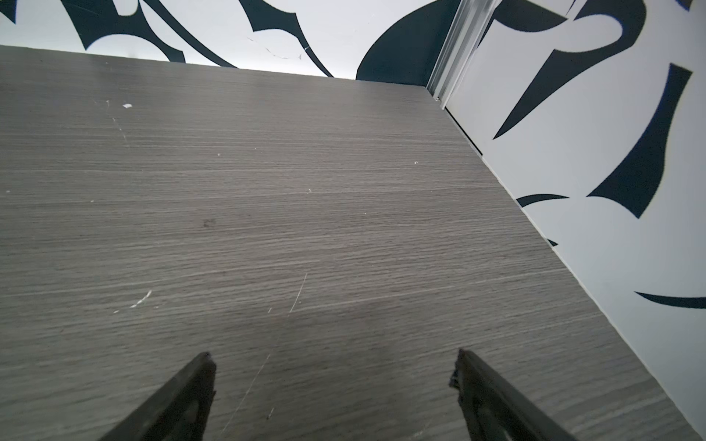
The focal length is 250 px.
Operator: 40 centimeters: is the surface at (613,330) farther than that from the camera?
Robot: no
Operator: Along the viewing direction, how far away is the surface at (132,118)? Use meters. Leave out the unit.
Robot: 0.247
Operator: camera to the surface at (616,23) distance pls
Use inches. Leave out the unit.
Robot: 9.2
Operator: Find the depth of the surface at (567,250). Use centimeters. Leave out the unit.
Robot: 28.1
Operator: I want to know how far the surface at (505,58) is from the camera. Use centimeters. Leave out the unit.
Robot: 34.6
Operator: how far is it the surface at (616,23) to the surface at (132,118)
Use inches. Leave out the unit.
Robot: 18.7
